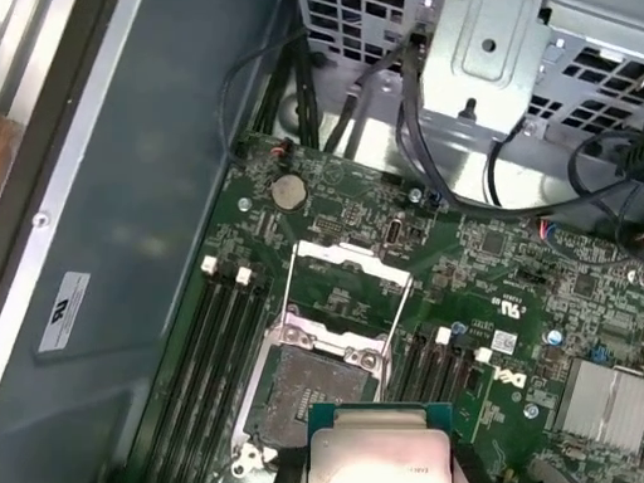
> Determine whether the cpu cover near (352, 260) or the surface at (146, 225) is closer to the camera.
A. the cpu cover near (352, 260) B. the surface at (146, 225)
B
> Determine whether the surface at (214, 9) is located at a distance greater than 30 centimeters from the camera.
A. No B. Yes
A
